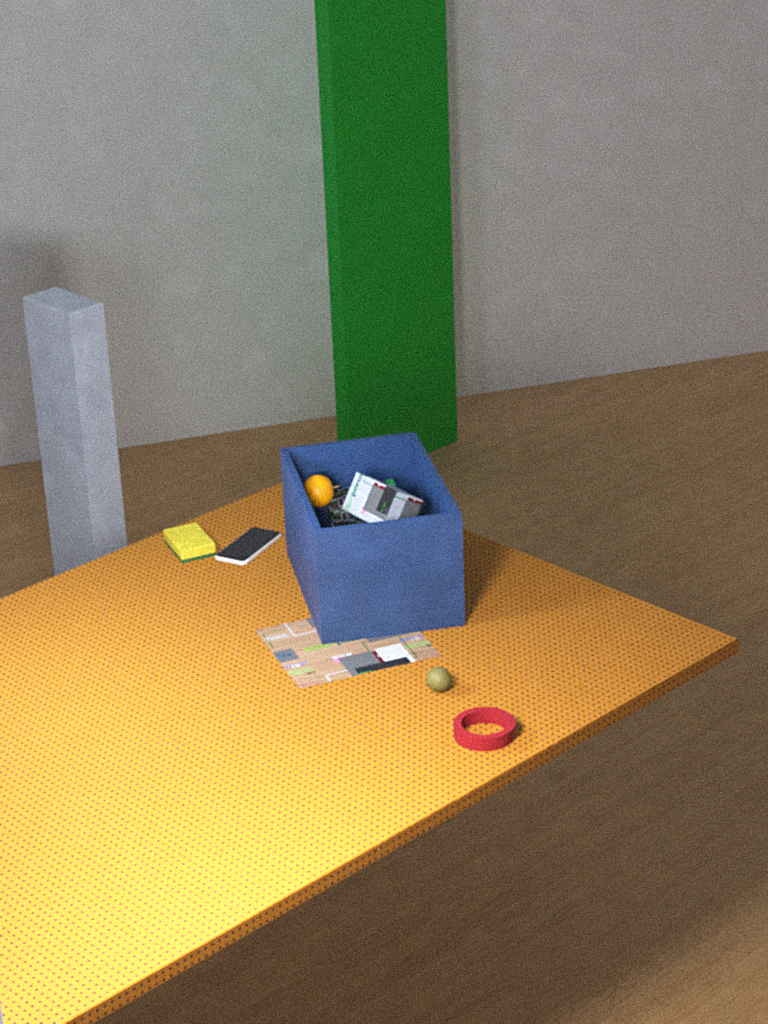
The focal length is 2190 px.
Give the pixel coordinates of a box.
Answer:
(380, 500)

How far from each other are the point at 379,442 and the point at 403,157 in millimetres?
2077

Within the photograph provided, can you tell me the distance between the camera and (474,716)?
359.5 cm

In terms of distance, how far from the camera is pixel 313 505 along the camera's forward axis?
4039 mm

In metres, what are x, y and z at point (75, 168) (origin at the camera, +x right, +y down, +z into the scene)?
(-0.873, -0.972, 6.204)

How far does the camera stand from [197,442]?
660.0 centimetres

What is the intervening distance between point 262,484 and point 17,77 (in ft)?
4.351

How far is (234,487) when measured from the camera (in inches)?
247.71

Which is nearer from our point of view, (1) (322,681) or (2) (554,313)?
(1) (322,681)

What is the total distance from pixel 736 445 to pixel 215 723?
3125 millimetres

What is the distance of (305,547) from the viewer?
392.7 cm

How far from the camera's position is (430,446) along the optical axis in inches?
254.00

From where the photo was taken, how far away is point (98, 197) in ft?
20.529

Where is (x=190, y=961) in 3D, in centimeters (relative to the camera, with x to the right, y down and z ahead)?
(-27.2, 63.2, 308.0)

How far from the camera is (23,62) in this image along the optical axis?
604.3cm

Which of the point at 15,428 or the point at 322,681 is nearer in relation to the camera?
the point at 322,681

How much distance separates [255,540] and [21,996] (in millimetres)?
1412

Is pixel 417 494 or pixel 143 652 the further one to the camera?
pixel 417 494
